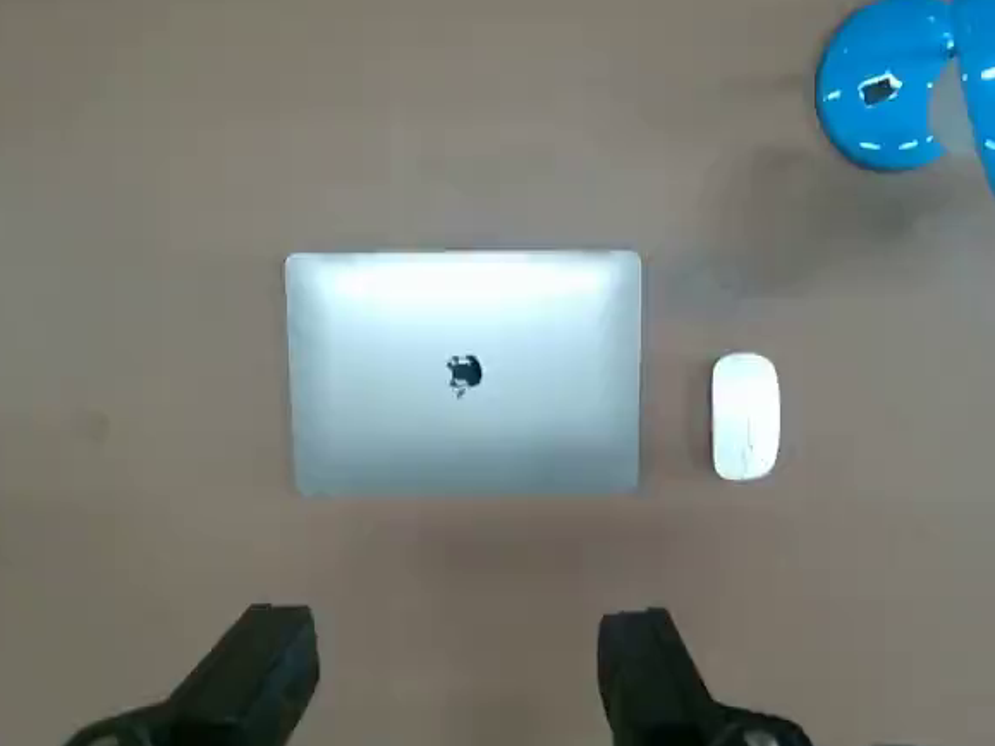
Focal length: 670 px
Operator: A card covers exactly one half of the image, right or left. Which half must it be if the white mouse is hidden?
Options: right | left
Robot: right
Operator: To approach the white mouse, should a gripper at the image's centre head left or right in the picture?
Options: left | right
Robot: right
